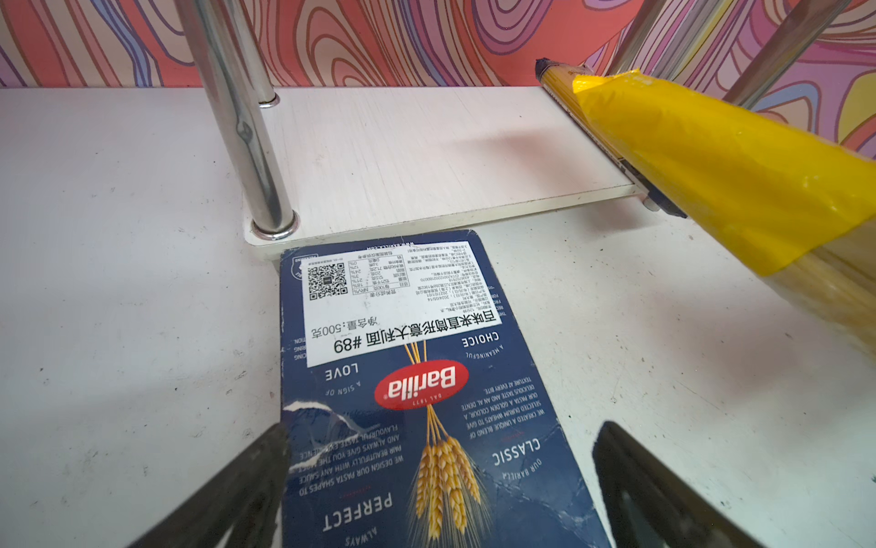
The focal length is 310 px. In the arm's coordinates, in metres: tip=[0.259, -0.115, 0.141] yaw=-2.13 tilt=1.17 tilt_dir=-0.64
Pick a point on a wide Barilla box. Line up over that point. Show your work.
Wide Barilla box: at (402, 380)
Spot straight below the gripper: (416, 474)
Error right in the image ≈ -0.010 m
Error up in the image ≈ 0.039 m
Image right, in the arm's axes = (cos(yaw), sin(yaw)) = (cos(-2.13), sin(-2.13)) = (-0.531, -0.848)
Image up, in the arm's axes = (-sin(yaw), cos(yaw)) = (0.848, -0.531)
Move = error right * image right + error up * image up = -0.010 * (-0.531, -0.848) + 0.039 * (0.848, -0.531) = (0.038, -0.012) m
Goal = tip + move = (0.259, -0.115) + (0.038, -0.012) = (0.297, -0.127) m
Distance to move = sqrt(0.038^2 + (-0.012)^2) = 0.040 m
Lined up before the move (within 0.02 m)? 0.040 >= 0.02, so no
